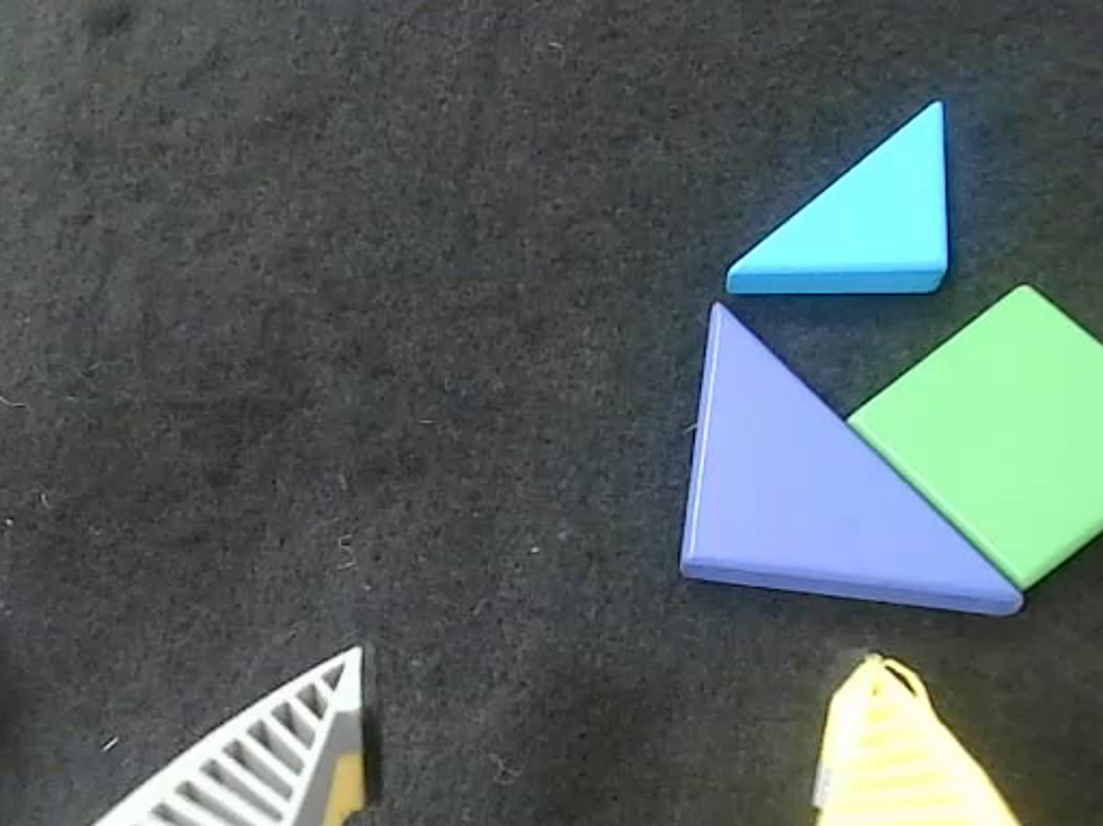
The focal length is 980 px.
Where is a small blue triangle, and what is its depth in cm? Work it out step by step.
Position in the image: (866, 216)
Edges: (828, 189), (912, 293)
Apparent span = sqrt((912 - 828)**2 + (293 - 189)**2) = 134 px
Real span ~ 2.2 cm
Distance = focal length * real span / apparent span = 980 * 2.2 / 134 = 16.1 cm
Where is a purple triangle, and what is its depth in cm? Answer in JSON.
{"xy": [791, 497], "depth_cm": 14.7}
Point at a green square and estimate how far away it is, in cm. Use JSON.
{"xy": [1017, 432], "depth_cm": 14.3}
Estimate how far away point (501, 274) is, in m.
0.18
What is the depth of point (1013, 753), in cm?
13.9
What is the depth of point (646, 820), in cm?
14.6
